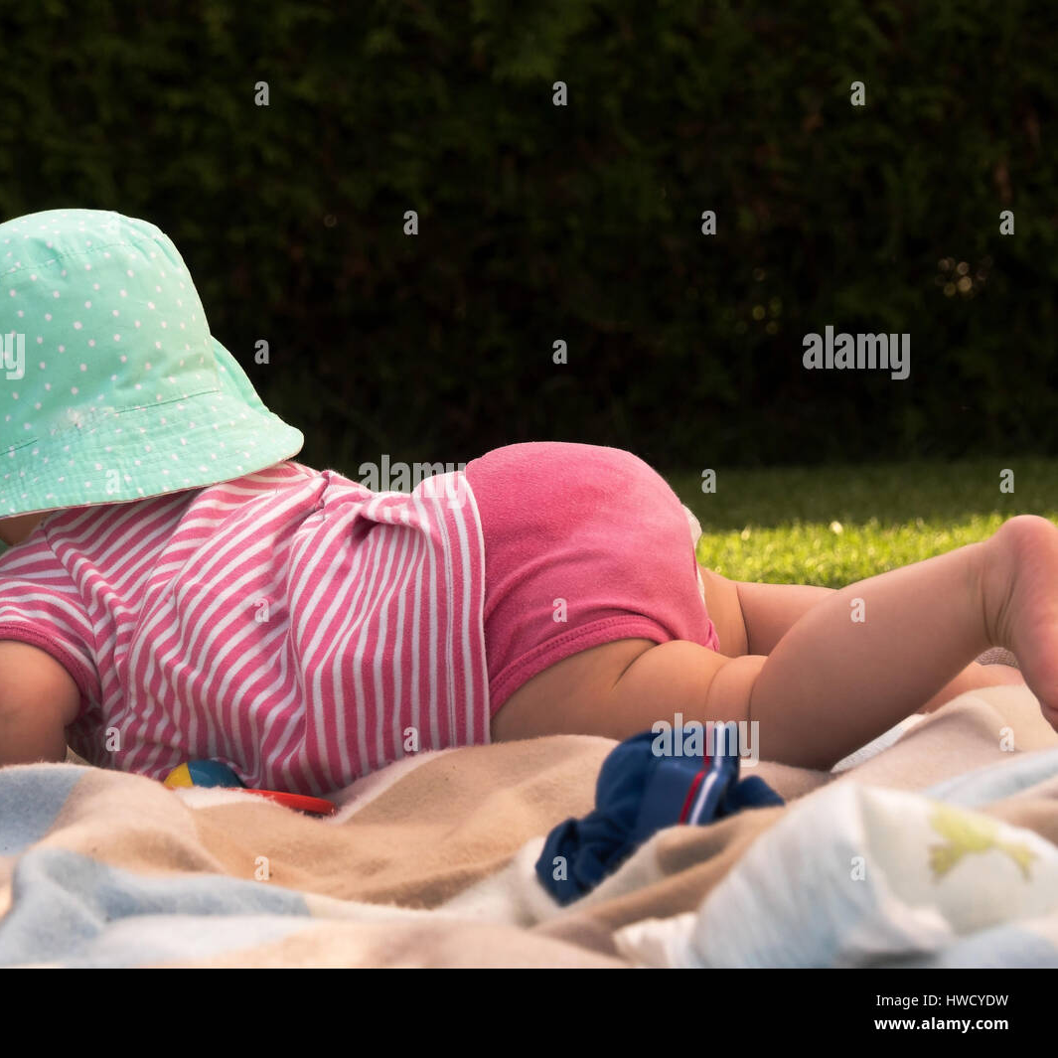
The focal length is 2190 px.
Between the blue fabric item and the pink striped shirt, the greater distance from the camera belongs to the pink striped shirt.
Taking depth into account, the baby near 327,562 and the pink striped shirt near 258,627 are 51mm apart.
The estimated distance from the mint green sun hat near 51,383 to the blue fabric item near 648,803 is 505mm.
